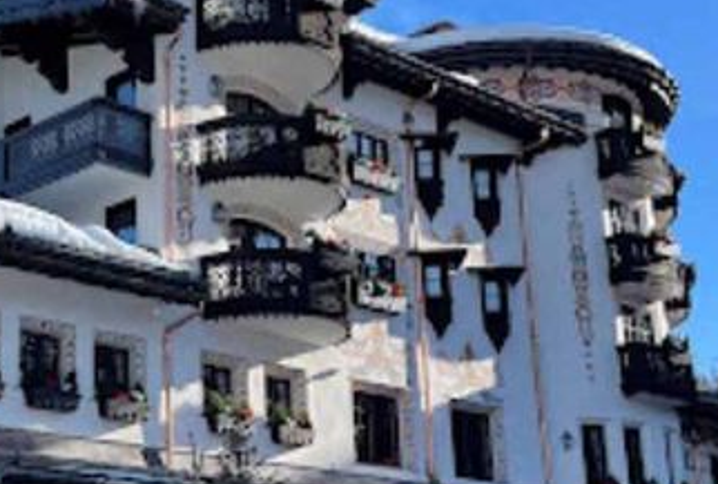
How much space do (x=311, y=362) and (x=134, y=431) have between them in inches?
206

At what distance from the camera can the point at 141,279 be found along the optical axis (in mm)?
24428

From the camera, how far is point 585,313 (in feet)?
120

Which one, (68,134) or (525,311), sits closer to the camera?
(68,134)

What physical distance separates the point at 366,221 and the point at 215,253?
5.77m

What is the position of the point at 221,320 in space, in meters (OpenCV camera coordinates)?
(-2.60, 1.48, 26.46)

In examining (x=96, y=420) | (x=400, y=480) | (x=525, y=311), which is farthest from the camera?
(x=525, y=311)

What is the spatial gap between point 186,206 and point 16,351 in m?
5.28

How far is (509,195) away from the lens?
119 feet

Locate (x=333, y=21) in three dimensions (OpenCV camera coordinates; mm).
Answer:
(-562, -4637, 29986)

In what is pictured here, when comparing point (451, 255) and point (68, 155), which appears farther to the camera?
point (451, 255)

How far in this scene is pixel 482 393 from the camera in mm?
32906

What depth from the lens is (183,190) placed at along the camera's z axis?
27.3 metres

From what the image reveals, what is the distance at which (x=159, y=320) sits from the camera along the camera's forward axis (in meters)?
25.8

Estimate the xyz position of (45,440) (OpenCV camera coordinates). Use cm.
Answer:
(-520, 329, 2281)

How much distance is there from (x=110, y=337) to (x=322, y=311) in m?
4.28

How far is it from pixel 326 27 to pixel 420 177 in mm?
5594

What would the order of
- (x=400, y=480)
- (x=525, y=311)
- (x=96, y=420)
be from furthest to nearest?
1. (x=525, y=311)
2. (x=400, y=480)
3. (x=96, y=420)

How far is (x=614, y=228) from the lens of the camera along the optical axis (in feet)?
130

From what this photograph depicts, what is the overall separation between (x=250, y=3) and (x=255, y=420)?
8586 millimetres

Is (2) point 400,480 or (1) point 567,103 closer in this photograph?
(2) point 400,480

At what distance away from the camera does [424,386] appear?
103ft

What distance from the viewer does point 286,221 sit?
29.3 meters
